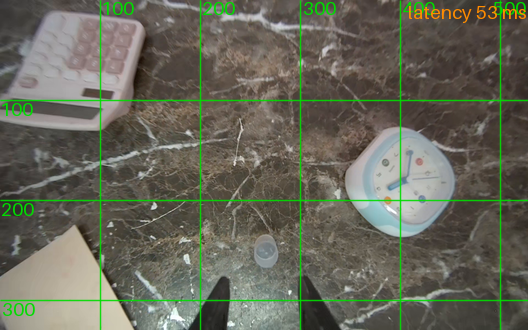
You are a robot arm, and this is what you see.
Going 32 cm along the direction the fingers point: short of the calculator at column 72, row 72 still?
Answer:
no
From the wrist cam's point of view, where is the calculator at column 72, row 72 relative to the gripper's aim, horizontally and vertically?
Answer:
left by 20.9 cm, up by 8.2 cm
